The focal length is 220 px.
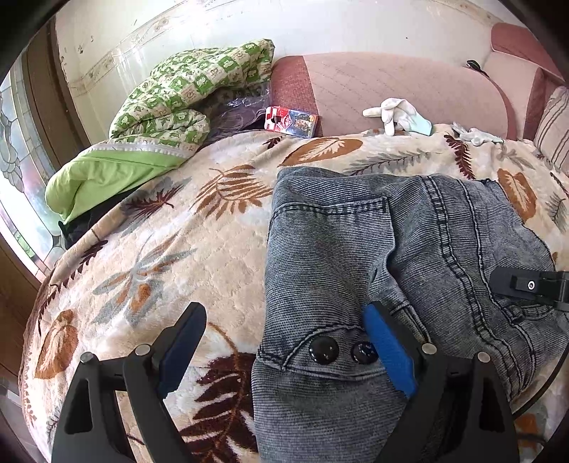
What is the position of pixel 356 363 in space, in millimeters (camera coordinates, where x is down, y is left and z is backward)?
(52, -32, -82)

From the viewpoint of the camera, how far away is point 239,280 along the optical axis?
0.189 m

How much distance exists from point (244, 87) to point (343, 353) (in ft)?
1.962

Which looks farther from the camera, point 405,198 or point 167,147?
point 167,147

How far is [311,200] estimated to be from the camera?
0.155 m

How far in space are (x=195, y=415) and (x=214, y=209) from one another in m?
0.238

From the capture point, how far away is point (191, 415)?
107 millimetres

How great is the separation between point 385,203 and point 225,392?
0.571 feet

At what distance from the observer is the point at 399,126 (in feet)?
1.264

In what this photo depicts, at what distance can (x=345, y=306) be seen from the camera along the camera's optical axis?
0.350 feet

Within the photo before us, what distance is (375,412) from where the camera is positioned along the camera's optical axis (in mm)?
61

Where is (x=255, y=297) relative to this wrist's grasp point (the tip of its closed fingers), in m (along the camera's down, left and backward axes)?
(0.008, 0.023, -0.044)

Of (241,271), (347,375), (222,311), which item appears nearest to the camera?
(347,375)

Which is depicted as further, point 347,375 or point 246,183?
point 246,183

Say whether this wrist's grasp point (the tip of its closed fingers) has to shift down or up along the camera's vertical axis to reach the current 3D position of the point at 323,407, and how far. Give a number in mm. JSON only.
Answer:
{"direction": "down", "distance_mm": 30}

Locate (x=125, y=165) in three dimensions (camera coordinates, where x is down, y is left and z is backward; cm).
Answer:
(-15.5, 30.7, -32.2)

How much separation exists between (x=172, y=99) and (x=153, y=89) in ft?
0.288

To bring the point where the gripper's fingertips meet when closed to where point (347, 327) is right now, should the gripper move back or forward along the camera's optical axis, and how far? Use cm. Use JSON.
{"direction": "back", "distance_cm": 3.4}

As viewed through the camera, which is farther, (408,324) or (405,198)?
(405,198)

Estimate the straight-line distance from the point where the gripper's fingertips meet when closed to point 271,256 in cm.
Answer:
2.9

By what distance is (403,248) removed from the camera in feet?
0.412

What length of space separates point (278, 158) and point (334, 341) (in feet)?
1.113

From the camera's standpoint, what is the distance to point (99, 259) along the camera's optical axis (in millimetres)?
269

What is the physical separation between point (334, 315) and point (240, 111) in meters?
0.536

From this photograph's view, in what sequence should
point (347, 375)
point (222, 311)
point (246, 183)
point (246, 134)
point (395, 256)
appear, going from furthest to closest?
1. point (246, 134)
2. point (246, 183)
3. point (222, 311)
4. point (395, 256)
5. point (347, 375)

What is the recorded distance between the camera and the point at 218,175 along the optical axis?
0.346m

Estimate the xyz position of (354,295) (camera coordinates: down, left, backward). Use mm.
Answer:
(28, -39, -116)
